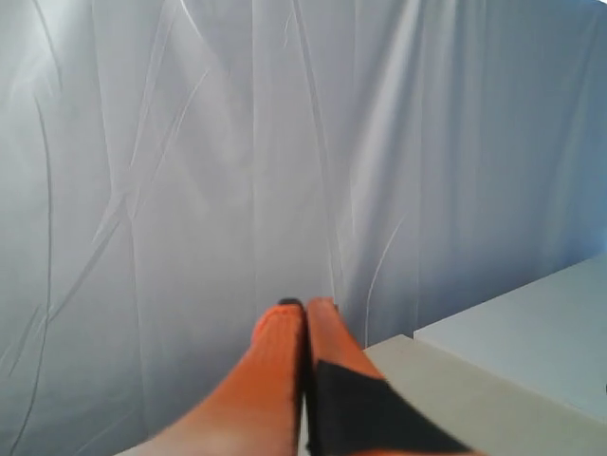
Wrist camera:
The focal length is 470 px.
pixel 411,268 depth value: 122 cm
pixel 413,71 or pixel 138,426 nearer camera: pixel 138,426
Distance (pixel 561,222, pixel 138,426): 143 cm
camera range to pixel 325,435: 7 cm
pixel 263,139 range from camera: 90 cm
